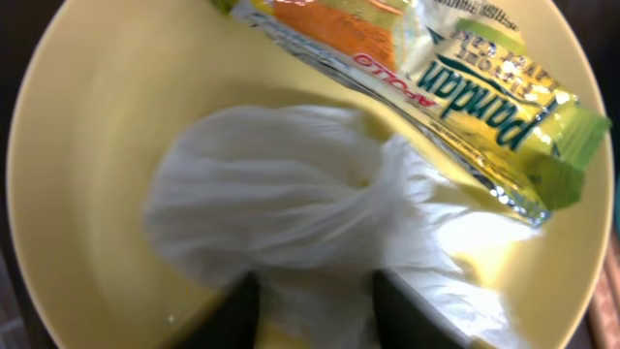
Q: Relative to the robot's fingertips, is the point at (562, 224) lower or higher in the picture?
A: The point at (562, 224) is higher in the picture.
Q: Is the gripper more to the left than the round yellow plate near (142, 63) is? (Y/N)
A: N
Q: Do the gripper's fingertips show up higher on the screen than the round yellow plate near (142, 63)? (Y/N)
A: N.
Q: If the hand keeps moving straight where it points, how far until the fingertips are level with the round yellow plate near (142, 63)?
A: 0.047 meters in the pointing direction.
